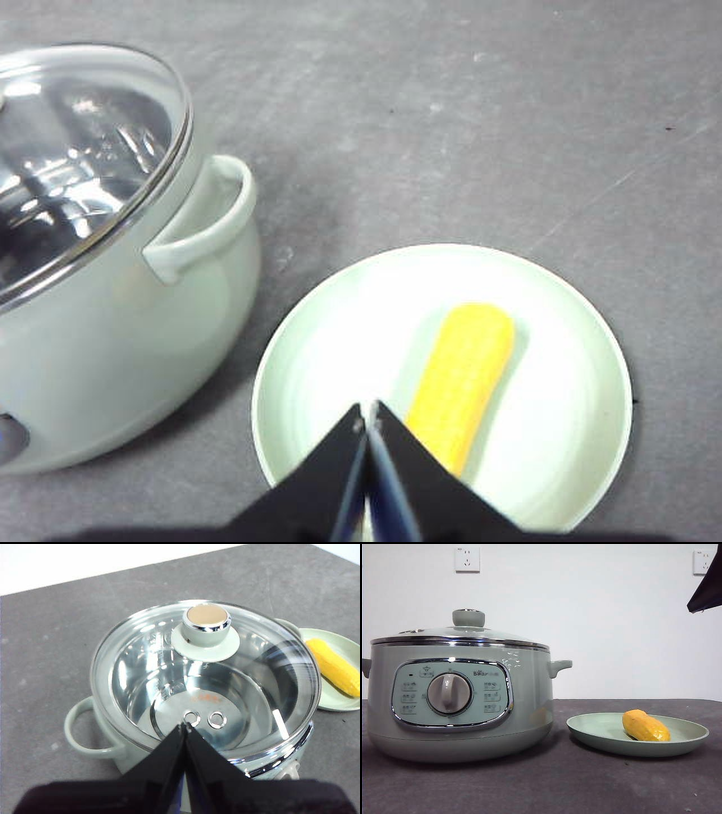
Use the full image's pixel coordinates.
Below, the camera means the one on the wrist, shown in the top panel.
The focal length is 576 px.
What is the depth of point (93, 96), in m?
0.385
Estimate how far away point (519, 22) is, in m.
0.577
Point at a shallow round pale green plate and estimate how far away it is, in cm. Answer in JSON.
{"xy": [565, 423], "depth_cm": 30.6}
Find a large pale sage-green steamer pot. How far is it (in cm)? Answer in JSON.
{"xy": [103, 333], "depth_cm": 26.7}
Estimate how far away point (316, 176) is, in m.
0.478
